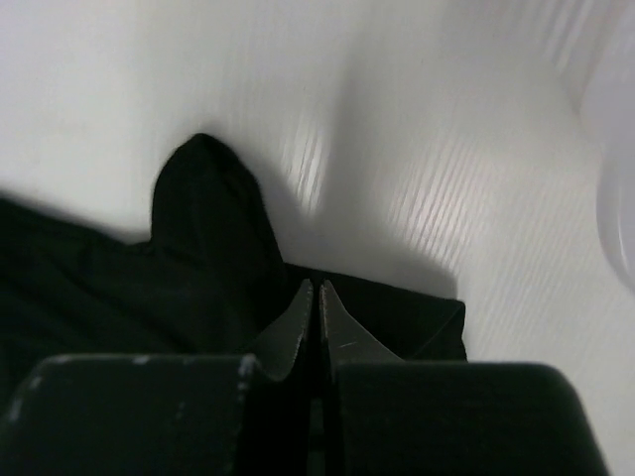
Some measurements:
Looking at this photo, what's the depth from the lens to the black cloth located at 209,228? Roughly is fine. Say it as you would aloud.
Twenty-one centimetres.
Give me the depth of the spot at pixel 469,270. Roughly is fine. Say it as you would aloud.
Twenty centimetres.
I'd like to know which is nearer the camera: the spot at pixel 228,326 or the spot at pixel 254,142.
The spot at pixel 254,142.
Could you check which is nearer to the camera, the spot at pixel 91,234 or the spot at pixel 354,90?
The spot at pixel 354,90.
